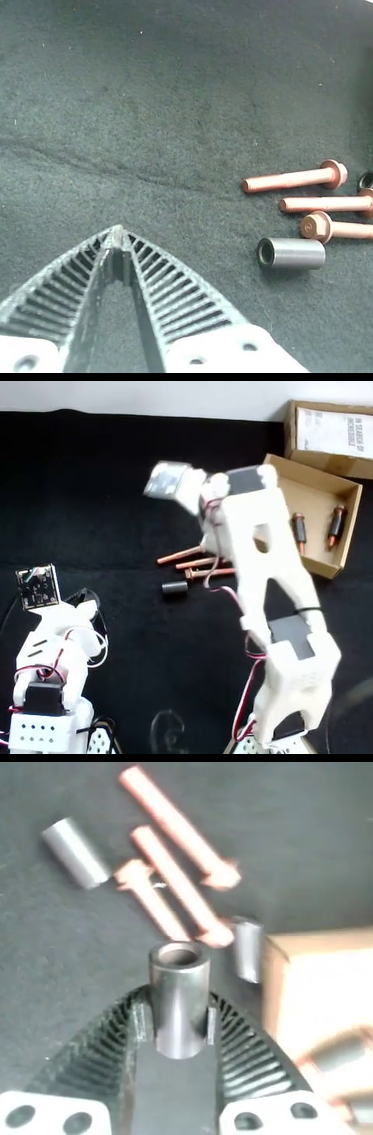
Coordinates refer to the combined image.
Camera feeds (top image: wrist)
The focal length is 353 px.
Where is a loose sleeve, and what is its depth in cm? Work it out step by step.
Position in the image: (290, 253)
Edge pixels: (257, 252), (325, 255)
Size in the image = sqrt((325 - 257)**2 + (255 - 252)**2) = 68 px
Real size ~ 3.6 cm
Distance = focal length * real size / size in the image = 353 * 3.6 / 68 = 18.7 cm
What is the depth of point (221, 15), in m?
0.293
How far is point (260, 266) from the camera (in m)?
0.201
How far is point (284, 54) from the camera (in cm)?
29.1
